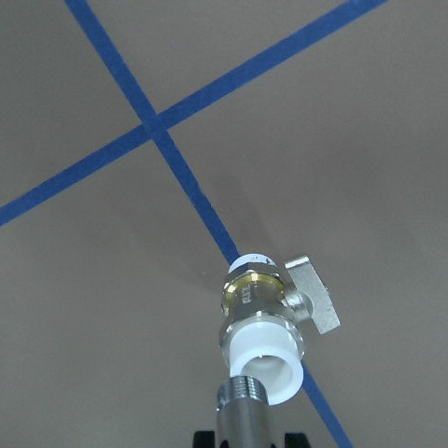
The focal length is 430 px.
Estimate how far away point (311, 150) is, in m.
0.245
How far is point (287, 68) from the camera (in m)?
0.229
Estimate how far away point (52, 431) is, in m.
0.335
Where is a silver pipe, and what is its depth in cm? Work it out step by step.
Location: (244, 414)
Edge pixels: (217, 412), (269, 412)
Size in the image = 269 - 217 = 52 px
Physical size ≈ 1.9 cm
Distance from the camera = focal length × physical size / size in the image = 430 × 1.9 / 52 = 15.7 cm
